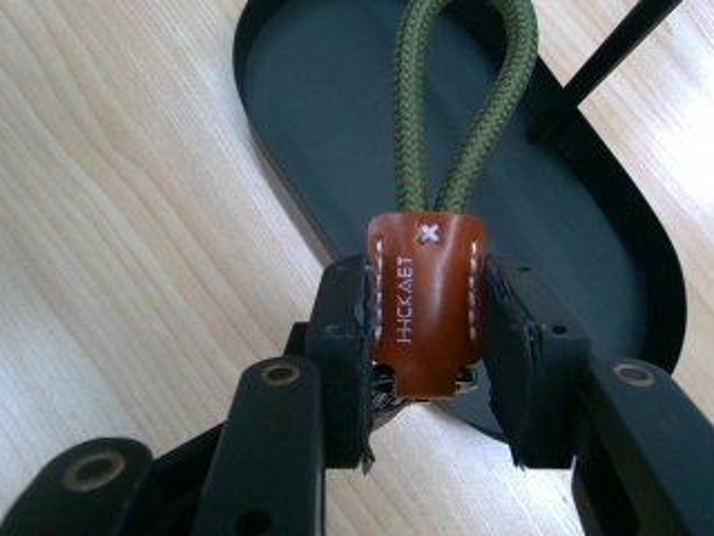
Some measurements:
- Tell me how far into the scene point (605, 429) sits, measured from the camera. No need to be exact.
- 6 cm
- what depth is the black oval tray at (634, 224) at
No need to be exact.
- 26 cm
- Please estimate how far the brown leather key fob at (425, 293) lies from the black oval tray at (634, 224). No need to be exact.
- 22 cm
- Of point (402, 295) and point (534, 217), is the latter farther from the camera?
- yes
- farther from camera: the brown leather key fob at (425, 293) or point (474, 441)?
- point (474, 441)
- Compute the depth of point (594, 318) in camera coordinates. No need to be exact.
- 26 cm
